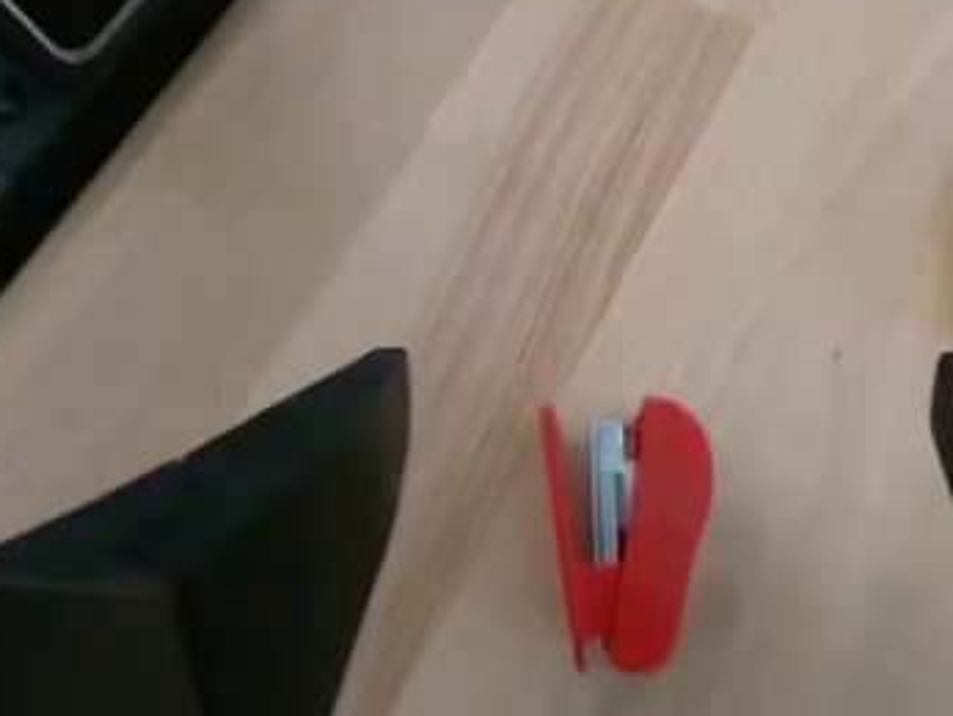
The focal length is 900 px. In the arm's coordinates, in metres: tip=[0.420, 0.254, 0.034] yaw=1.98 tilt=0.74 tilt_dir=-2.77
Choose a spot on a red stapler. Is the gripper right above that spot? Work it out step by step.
Red stapler: at (623, 532)
Spot straight below the gripper: (658, 434)
Offset right in the picture ~ -0.005 m
Offset up in the picture ~ -0.014 m
Picture right, in the arm's axes = (cos(yaw), sin(yaw)) = (cos(1.98), sin(1.98)) = (-0.398, 0.917)
Picture up, in the arm's axes = (-sin(yaw), cos(yaw)) = (-0.917, -0.398)
Move = offset right * picture right + offset up * picture up = -0.005 * (-0.398, 0.917) + (-0.014) * (-0.917, -0.398) = (0.015, 0.001) m
Target = tip + move = (0.420, 0.254) + (0.015, 0.001) = (0.435, 0.255) m
Length of the move = sqrt(0.015**2 + 0.001**2) = 0.015 m
Lined up (within 0.02 m)? 0.015 < 0.02, so yes
